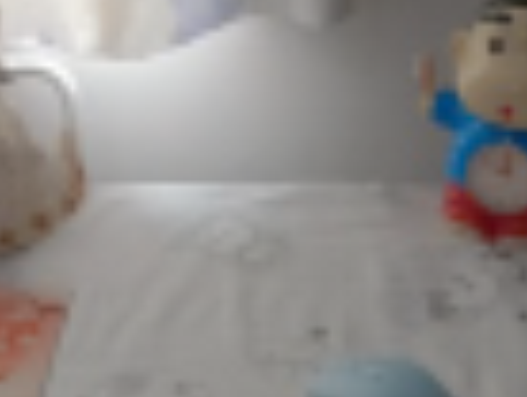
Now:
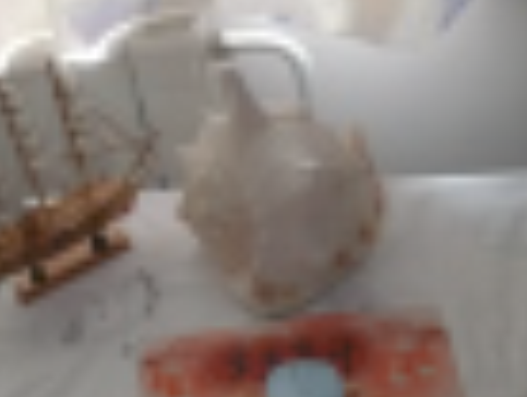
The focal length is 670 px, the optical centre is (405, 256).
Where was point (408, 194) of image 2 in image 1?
[110, 196]
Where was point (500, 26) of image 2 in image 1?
[267, 54]
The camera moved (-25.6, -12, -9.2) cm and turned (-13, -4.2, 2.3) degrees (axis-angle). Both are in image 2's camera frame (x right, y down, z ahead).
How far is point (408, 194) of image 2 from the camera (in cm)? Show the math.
Same point in image 1: (110, 196)
Lens distortion: too large to triangulate
Estimated depth: about 69.6 cm
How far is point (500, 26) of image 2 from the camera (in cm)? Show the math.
Same point in image 1: (267, 54)
Lens distortion: too large to triangulate
Estimated depth: about 83.8 cm
